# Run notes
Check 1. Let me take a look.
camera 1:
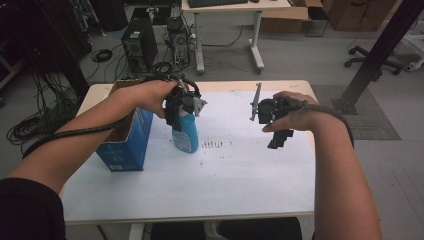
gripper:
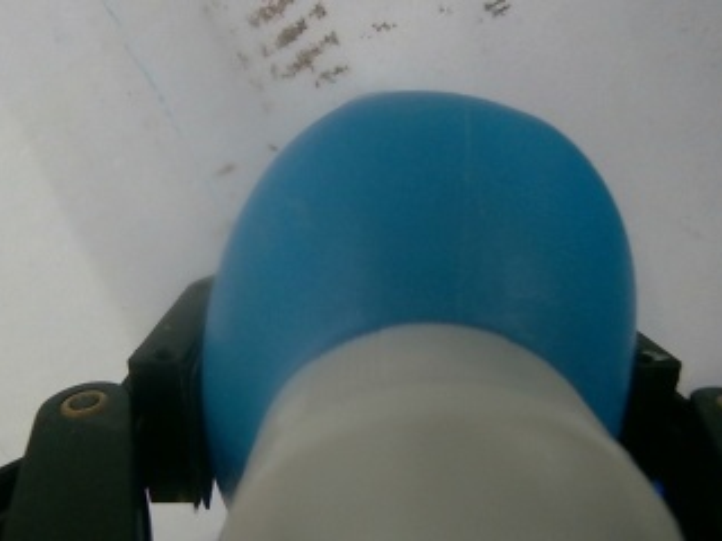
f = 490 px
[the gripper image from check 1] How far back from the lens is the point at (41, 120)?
I'd say 201 mm.
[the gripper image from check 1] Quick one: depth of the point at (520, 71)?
198 mm, roughly.
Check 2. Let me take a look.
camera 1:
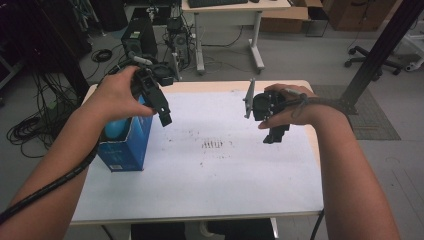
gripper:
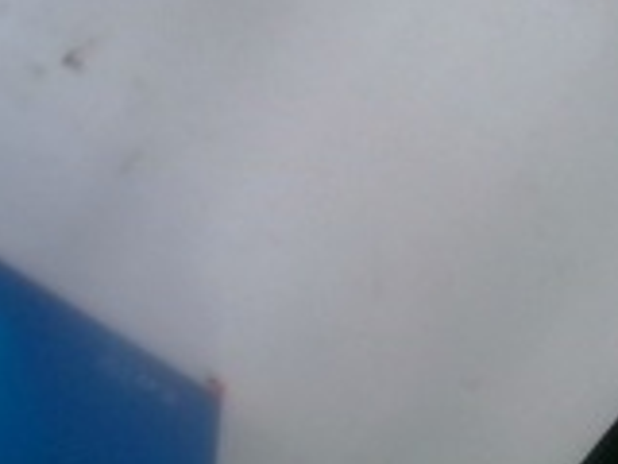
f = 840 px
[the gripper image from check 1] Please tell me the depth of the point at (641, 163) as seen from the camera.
210 mm, roughly.
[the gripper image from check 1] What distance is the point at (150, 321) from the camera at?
That's 231 mm.
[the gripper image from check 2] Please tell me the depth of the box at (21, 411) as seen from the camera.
The camera is 226 mm from the box at (21, 411).
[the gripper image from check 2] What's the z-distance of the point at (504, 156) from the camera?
322 mm, roughly.
